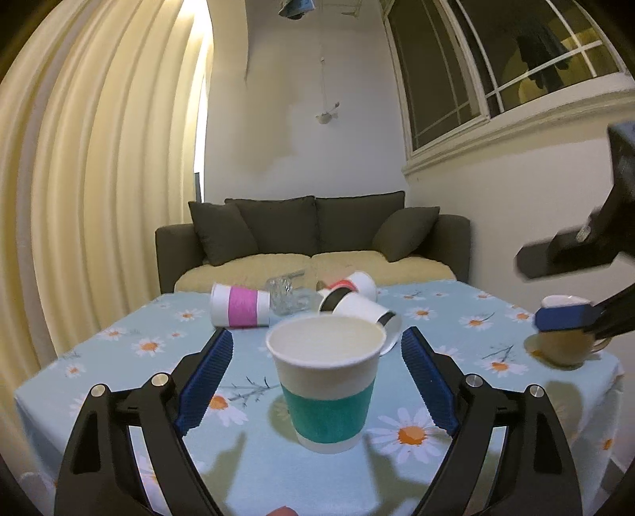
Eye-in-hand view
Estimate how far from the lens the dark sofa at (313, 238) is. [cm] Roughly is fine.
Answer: 138 cm
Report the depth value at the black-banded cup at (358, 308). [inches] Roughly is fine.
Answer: 11 in
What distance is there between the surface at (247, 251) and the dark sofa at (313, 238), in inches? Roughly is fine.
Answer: 15 in
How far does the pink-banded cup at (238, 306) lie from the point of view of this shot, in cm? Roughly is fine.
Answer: 35 cm
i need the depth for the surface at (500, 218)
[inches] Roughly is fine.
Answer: 27 in
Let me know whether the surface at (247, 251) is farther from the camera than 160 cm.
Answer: nope
